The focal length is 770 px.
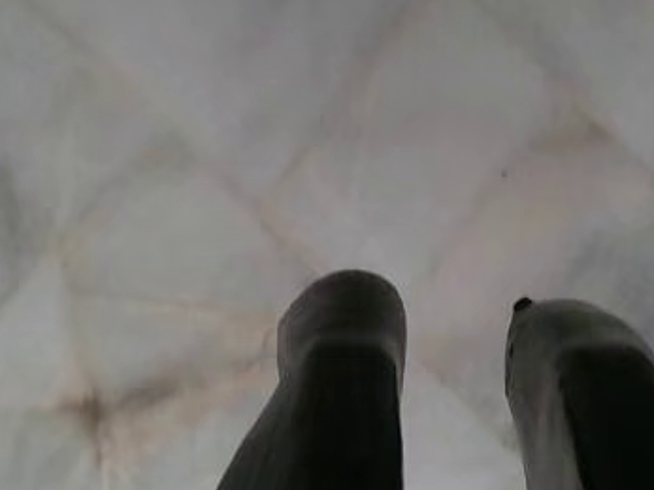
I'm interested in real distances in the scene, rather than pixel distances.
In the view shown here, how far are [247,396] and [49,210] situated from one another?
0.760 feet

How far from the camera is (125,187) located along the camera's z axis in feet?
2.178

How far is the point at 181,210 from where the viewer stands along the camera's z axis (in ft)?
2.152

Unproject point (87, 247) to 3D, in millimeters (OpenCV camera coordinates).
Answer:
(-200, 2, 664)

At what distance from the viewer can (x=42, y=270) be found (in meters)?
0.668

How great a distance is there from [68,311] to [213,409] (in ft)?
0.486

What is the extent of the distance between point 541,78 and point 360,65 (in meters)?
0.151

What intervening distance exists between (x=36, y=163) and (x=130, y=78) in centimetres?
10.8

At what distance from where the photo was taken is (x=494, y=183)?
622mm

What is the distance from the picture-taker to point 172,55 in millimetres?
670

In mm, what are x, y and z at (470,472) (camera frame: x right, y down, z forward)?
(115, 181, 609)

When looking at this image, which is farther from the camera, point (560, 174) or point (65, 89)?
point (65, 89)

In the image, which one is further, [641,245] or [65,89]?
[65,89]

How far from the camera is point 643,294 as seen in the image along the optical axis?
0.601 metres

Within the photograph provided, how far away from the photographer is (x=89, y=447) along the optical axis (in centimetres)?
65.0

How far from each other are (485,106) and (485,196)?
7.5 centimetres

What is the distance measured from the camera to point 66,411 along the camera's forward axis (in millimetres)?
655

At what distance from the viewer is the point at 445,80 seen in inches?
24.94

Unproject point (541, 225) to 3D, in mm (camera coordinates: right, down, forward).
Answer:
(175, -16, 614)

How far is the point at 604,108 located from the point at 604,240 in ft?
0.357
